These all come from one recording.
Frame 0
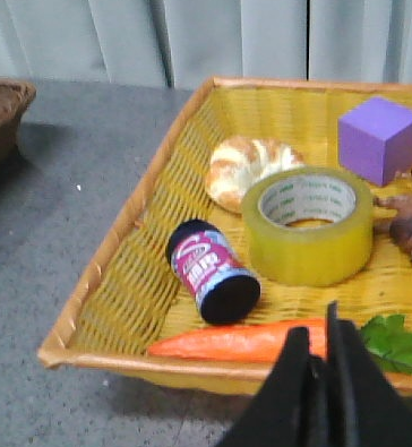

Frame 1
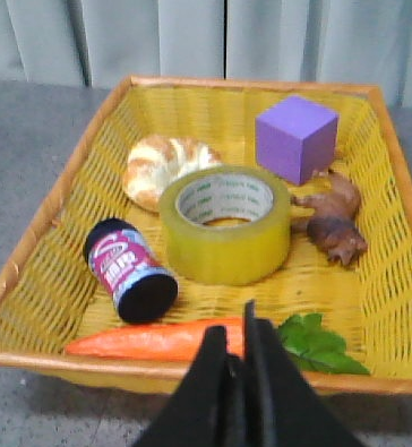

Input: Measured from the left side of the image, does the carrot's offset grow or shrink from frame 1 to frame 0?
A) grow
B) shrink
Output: A)
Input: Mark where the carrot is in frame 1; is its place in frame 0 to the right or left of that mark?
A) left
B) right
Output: B)
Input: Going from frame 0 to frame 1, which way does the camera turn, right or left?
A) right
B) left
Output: A)
